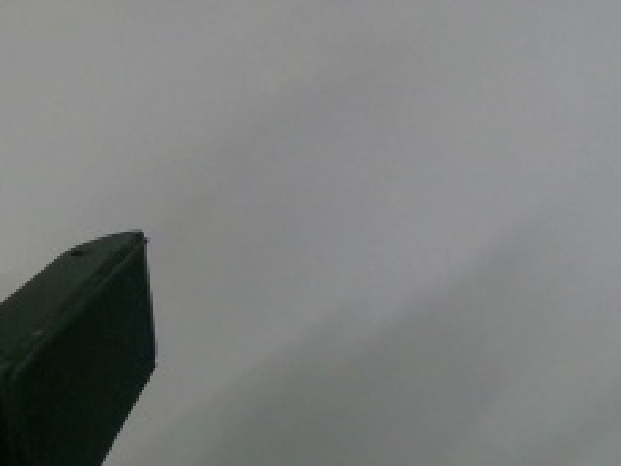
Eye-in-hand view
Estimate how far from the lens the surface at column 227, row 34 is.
19.1 centimetres

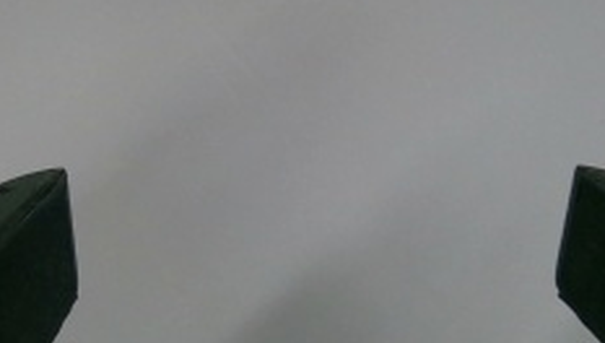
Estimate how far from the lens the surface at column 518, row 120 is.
17.5 centimetres

